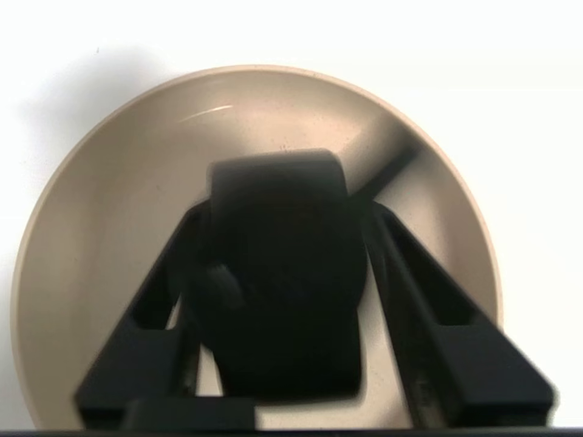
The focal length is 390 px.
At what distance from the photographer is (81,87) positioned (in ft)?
0.73

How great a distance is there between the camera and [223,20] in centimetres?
23.3

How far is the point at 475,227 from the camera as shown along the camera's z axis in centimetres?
17.8

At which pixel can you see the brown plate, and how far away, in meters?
(66, 201), 0.181 meters

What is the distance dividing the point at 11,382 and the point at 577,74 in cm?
35.0

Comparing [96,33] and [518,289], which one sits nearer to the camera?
[518,289]

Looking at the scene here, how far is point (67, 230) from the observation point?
0.18 meters

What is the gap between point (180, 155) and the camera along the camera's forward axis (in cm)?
20.7

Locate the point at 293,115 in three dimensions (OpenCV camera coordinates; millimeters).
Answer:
(1, -55, 209)

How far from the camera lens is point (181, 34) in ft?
0.76

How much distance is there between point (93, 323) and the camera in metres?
0.19

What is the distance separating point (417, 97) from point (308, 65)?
0.07m

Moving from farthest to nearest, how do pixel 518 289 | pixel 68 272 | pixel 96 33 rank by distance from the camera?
1. pixel 96 33
2. pixel 518 289
3. pixel 68 272

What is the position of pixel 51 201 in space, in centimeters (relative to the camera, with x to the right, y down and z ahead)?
(-11.4, -0.8, 17.4)

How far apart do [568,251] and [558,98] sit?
0.09 meters

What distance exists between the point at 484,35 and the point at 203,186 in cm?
18.5

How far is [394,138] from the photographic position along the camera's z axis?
7.72 inches

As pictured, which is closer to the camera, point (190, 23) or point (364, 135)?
point (364, 135)

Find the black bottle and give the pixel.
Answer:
[285,266]
